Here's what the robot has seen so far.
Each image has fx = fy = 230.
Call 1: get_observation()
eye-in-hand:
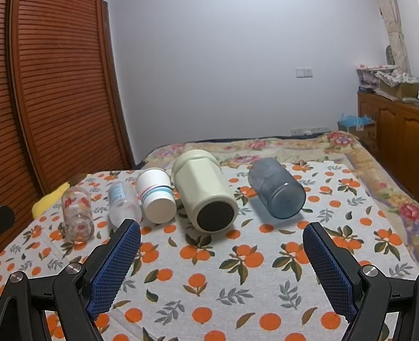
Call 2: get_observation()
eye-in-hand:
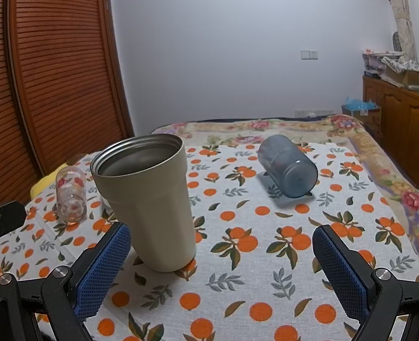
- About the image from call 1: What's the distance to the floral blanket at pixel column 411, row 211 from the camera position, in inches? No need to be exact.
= 22
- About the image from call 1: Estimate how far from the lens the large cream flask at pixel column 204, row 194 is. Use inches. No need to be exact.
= 12
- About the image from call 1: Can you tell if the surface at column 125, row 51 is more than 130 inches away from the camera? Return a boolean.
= False
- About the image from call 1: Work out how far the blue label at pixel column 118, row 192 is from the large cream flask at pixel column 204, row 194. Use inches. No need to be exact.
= 6
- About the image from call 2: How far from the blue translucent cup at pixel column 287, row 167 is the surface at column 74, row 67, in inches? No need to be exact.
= 46
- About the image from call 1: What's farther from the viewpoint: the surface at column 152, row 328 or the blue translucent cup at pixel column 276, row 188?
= blue translucent cup at pixel column 276, row 188
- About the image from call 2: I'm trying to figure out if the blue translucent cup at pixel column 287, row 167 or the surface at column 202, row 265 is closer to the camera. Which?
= surface at column 202, row 265
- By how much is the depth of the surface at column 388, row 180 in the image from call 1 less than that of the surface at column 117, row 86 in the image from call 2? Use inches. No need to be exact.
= 22
